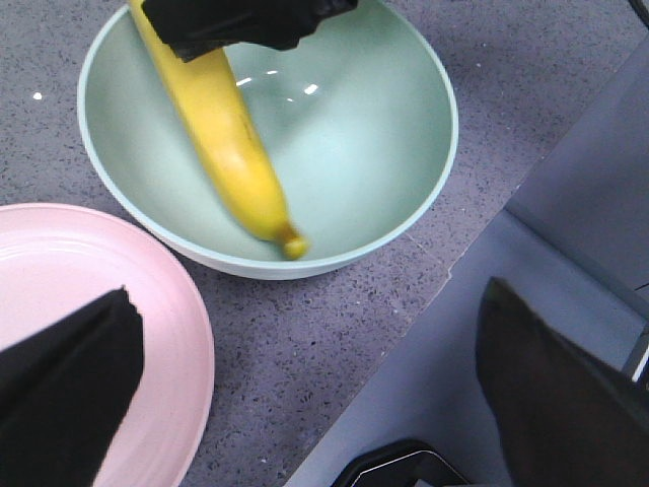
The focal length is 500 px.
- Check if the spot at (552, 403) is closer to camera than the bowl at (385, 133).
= yes
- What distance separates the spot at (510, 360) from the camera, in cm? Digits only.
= 9.3
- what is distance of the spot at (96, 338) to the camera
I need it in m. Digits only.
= 0.083
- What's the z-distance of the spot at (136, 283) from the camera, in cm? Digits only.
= 29.0
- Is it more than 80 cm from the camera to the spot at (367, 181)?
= no
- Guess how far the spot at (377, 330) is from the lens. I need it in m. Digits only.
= 0.307
